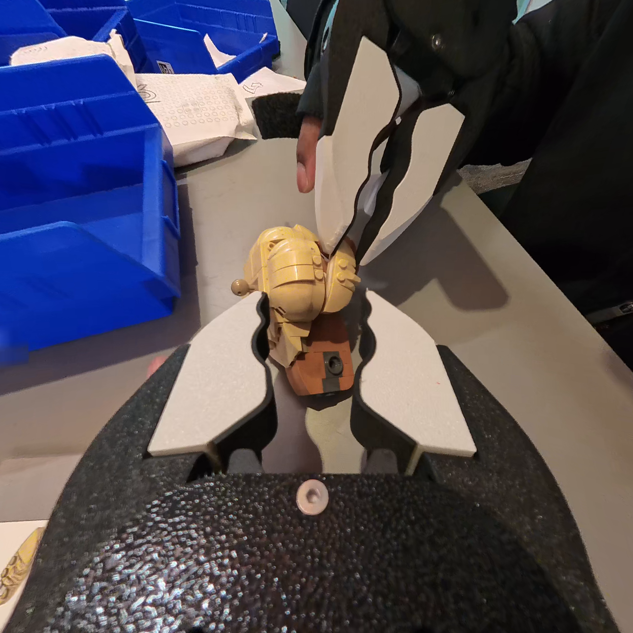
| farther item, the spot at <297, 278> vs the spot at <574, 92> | The spot at <574, 92>. |
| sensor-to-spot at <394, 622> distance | 0.036 m. |
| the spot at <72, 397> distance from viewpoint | 0.183 m. |
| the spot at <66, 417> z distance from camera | 0.177 m. |
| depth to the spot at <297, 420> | 0.172 m. |
